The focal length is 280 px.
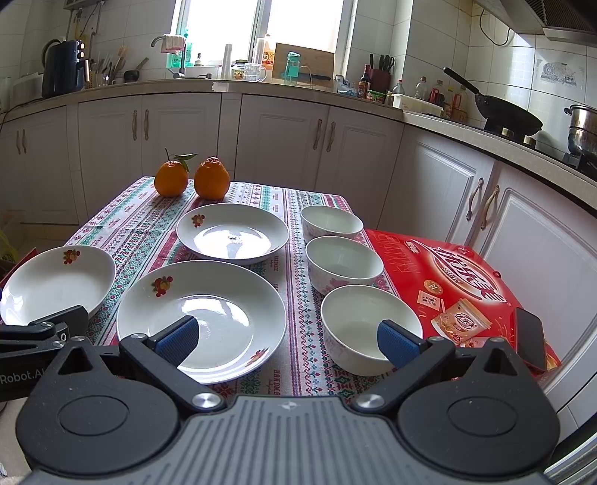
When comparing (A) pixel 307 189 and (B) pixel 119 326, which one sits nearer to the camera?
(B) pixel 119 326

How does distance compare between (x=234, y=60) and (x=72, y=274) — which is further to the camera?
(x=234, y=60)

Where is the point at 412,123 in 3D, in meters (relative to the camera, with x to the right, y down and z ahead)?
(0.519, -0.562, 0.992)

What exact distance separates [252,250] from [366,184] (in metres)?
1.023

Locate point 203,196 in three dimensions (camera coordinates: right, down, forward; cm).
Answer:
(-18.7, -13.1, 57.7)

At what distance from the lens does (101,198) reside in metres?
1.185

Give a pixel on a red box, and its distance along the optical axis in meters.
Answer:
(463,284), 0.474 meters

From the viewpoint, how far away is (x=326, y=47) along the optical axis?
1.371m

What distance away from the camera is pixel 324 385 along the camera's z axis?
254 millimetres

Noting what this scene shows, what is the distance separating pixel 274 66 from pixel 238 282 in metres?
1.443

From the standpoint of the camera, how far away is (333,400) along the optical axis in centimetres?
5.7

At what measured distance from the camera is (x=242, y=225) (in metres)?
0.499

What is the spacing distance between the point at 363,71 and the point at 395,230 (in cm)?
101.9

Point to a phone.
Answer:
[530, 343]

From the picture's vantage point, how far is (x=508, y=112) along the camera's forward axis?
0.660m

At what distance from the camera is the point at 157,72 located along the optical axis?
49.46 inches

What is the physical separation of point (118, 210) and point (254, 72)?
3.220 feet

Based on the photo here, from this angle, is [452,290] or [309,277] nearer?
[309,277]

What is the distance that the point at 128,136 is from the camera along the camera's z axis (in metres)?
1.040
